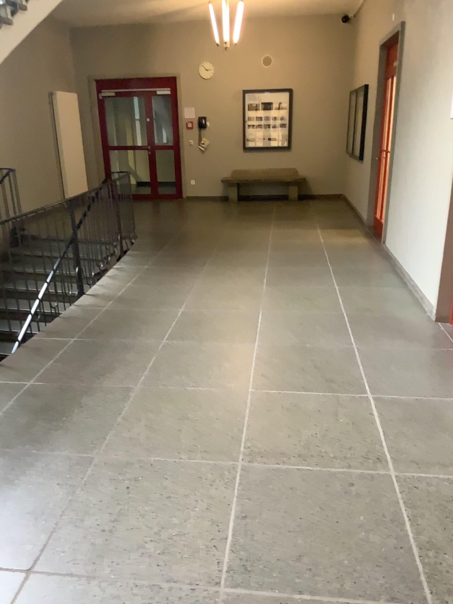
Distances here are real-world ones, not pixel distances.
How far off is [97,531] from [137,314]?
236 cm

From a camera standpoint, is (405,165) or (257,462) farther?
(405,165)

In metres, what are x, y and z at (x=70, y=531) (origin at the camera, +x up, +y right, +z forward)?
(-0.92, -0.61, 1.96)

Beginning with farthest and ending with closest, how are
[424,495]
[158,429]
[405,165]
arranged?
[405,165]
[158,429]
[424,495]

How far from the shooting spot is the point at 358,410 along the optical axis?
273 cm

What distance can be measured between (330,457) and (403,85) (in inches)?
160

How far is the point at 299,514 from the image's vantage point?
2014 mm

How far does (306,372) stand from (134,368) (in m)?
1.12

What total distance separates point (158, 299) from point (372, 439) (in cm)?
250

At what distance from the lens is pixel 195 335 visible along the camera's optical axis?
12.3 ft

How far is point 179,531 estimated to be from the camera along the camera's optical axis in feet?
6.39

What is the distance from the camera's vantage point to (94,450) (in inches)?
96.3

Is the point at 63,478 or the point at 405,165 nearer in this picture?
the point at 63,478

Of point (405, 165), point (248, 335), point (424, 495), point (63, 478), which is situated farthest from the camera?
point (405, 165)

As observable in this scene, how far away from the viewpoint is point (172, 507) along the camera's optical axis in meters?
2.07

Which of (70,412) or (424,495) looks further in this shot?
(70,412)

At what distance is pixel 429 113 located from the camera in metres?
4.26

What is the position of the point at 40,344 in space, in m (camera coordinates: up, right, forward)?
(-0.36, -1.36, 3.66)

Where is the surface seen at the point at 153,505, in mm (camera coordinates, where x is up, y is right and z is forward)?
(-875, -301, 2088)

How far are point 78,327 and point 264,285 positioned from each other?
1793 millimetres

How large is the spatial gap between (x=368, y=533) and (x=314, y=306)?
249cm

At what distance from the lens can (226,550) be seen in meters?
1.85

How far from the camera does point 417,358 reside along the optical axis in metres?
3.33
